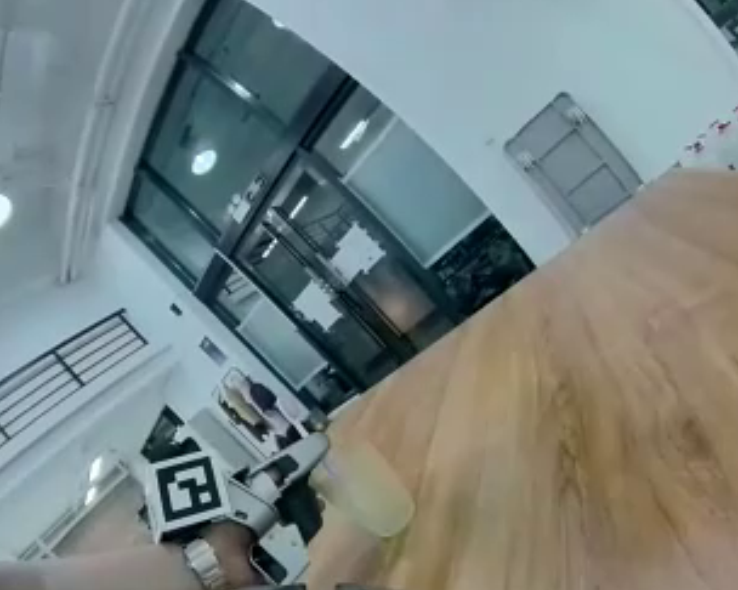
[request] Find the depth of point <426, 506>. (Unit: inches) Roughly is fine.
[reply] Around 12 in.
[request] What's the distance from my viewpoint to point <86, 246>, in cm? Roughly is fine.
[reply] Approximately 395 cm.
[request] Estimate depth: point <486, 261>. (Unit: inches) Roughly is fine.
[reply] That's 110 in.
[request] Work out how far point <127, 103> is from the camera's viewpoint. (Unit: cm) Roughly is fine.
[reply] 319 cm from the camera.
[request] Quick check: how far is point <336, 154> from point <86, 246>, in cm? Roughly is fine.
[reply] About 328 cm apart.
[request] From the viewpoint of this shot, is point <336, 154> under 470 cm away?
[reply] Yes
